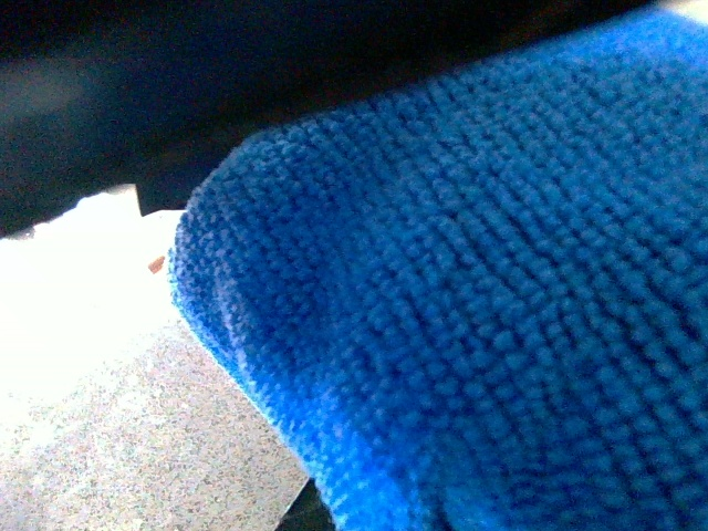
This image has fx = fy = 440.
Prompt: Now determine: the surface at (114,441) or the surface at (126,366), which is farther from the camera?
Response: The surface at (126,366), I'd say.

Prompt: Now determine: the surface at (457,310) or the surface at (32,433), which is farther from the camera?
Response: The surface at (32,433), I'd say.

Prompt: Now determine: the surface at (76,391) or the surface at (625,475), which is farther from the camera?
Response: The surface at (76,391), I'd say.

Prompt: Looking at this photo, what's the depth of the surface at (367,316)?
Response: That's 0.063 m.

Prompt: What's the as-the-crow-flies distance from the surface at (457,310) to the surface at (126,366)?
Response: It's about 0.562 m.

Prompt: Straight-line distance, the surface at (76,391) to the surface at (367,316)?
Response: The distance is about 0.590 m.

